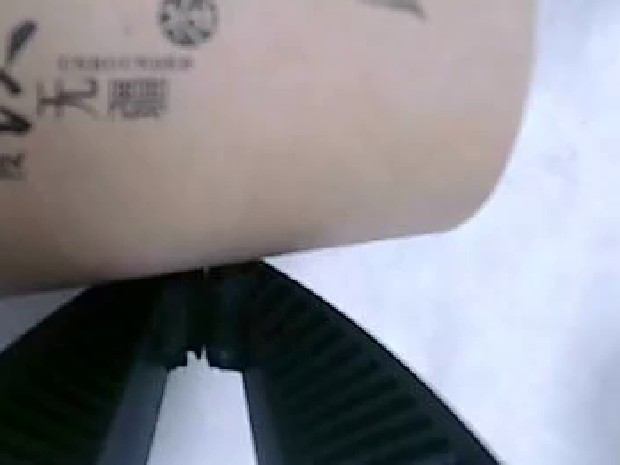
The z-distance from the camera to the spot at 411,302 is 5.6in.
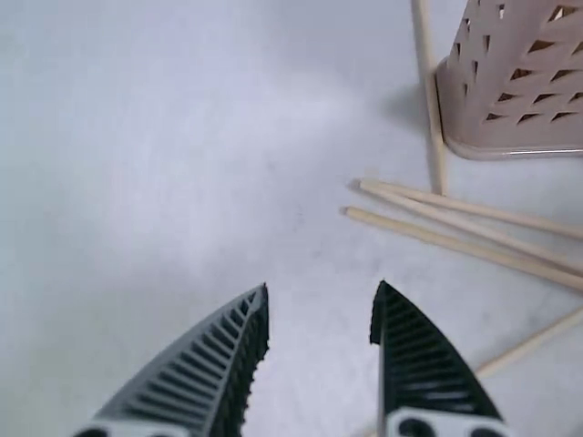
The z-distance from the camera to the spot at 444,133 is 8.1in.
